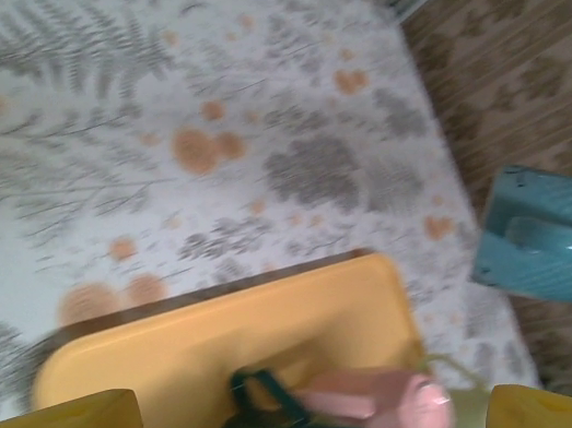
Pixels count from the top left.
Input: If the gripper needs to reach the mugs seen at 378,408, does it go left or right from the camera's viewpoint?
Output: right
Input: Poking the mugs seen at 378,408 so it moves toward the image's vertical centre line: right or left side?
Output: right
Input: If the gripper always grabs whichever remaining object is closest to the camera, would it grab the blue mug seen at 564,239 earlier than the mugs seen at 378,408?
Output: yes
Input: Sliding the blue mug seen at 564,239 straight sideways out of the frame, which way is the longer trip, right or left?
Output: left
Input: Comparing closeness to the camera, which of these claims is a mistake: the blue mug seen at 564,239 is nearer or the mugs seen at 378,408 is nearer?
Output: the mugs is nearer
